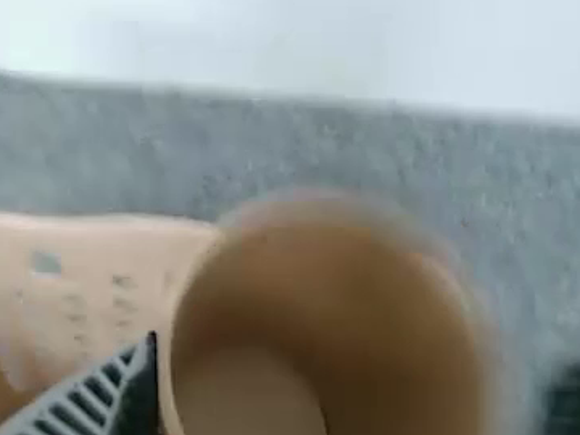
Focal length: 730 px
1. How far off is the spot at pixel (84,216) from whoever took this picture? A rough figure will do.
328 millimeters
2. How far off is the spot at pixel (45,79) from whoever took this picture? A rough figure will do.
356 millimeters
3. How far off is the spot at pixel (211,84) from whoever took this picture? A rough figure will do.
374 millimeters
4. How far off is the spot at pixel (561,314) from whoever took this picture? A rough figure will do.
334 millimeters
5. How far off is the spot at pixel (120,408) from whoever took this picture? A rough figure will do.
103 millimeters
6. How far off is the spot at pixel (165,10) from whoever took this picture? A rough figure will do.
332 millimeters
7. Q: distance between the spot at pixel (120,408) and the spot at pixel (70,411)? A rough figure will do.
7 millimeters
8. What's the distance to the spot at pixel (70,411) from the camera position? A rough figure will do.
100 millimeters
